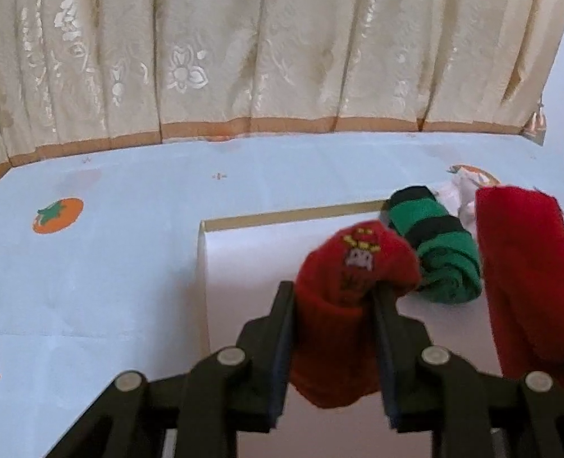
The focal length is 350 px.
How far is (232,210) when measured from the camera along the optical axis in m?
0.40

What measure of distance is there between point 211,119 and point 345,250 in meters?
0.52

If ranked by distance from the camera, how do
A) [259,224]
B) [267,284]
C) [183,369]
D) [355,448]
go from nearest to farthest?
1. [355,448]
2. [183,369]
3. [267,284]
4. [259,224]

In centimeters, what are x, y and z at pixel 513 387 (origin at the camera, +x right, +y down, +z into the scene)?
(5.5, 4.1, 6.4)

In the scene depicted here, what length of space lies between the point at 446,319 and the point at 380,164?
0.31 m

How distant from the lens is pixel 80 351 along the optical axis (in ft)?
0.75

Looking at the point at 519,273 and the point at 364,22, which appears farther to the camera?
the point at 364,22

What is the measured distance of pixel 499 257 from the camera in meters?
0.12

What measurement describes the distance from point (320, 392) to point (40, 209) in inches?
18.43

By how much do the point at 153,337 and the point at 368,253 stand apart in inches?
8.16

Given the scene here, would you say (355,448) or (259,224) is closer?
(355,448)

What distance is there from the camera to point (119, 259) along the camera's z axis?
32.5 cm

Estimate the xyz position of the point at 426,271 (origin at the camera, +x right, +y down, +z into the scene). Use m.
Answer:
(0.116, 0.037, 0.261)

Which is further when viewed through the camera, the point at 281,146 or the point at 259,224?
the point at 281,146

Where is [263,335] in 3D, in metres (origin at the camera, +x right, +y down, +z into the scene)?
(-0.006, 0.030, 0.094)

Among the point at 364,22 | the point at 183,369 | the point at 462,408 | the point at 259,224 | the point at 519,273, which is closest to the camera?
the point at 462,408

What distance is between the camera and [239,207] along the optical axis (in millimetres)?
407

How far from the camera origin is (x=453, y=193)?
0.35 metres

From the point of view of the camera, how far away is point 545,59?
547mm

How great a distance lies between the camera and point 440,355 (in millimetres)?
75

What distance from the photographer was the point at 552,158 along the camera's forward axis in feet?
1.86

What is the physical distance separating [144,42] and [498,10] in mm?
658

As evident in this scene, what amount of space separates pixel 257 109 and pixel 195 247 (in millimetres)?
329
